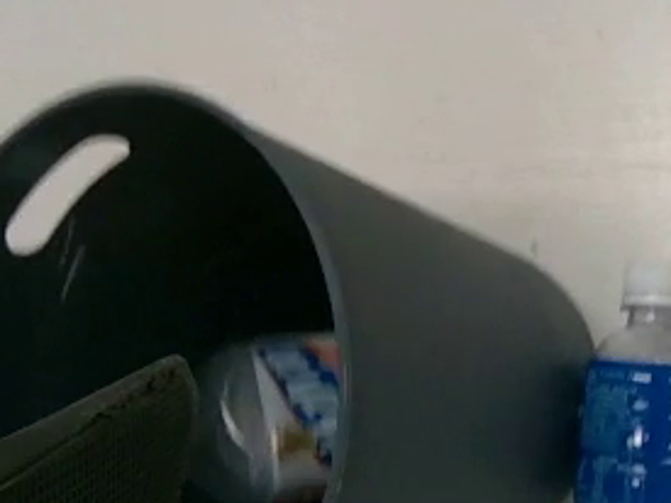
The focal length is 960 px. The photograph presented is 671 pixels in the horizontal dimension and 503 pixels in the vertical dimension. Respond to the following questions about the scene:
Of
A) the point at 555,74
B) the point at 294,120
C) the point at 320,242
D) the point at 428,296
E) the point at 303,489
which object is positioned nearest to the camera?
the point at 320,242

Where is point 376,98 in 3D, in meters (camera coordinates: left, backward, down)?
(-0.025, -0.559, -0.088)

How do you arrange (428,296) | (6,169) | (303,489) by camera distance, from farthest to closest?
(303,489) > (6,169) > (428,296)

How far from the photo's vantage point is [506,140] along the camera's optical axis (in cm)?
50.6

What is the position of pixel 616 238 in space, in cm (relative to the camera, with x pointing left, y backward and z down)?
(-13.9, -46.2, -0.7)

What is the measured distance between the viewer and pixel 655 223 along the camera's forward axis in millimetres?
451

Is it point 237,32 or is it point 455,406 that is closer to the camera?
point 455,406

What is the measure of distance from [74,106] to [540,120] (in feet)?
0.831

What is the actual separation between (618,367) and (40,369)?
234mm

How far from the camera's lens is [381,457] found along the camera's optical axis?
269mm

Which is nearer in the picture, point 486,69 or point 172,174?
point 172,174

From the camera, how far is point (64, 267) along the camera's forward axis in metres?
0.401

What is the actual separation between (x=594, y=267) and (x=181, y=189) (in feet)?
0.675

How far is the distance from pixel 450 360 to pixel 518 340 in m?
0.072

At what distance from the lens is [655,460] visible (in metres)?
0.377

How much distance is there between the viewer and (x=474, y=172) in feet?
1.688

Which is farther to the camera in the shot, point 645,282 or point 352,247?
point 645,282

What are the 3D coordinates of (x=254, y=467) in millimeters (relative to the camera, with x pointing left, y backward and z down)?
(31, -386, 86)

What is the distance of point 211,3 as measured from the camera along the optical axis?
64.7 centimetres

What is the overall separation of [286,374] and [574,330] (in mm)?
141

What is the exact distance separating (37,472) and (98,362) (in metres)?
0.316

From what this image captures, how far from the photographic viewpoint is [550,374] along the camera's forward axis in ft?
1.314

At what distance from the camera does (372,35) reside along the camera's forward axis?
567 mm
